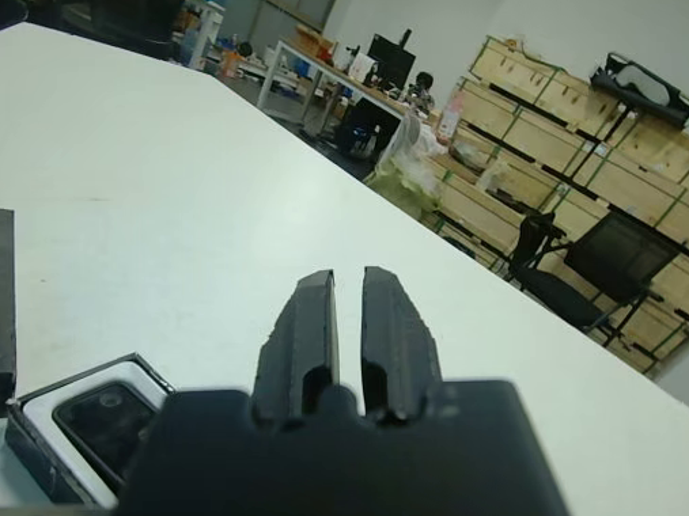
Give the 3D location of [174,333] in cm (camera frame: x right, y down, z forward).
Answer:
(-9.6, 4.3, 22.6)

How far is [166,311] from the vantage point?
0.780 feet

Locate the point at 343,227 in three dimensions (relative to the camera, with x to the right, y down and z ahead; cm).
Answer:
(-0.2, -3.6, 48.5)

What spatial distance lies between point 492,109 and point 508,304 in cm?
286.2

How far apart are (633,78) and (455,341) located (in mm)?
2907

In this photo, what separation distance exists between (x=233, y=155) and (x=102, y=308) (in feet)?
1.141

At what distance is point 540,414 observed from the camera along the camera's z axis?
12.79 inches

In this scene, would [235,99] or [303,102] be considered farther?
[303,102]

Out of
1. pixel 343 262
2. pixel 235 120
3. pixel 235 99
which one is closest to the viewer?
pixel 343 262

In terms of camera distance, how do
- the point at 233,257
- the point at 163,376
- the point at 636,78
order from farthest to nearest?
the point at 636,78 → the point at 233,257 → the point at 163,376

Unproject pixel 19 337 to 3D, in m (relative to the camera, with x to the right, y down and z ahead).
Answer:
(-0.148, 0.036, 0.181)

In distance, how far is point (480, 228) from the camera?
2.655 meters

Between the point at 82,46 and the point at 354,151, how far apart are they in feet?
12.438

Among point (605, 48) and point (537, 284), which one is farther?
point (605, 48)

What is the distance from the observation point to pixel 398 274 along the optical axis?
17.45 inches

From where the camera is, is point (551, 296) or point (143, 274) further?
point (551, 296)

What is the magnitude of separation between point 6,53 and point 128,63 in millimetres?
212

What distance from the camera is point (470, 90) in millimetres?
3095

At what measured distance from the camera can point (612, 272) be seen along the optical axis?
212.4cm

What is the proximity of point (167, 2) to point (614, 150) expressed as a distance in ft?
8.414

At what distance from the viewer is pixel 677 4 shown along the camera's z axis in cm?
260.6

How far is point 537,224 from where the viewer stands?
2.150m

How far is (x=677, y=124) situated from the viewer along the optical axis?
7.902ft
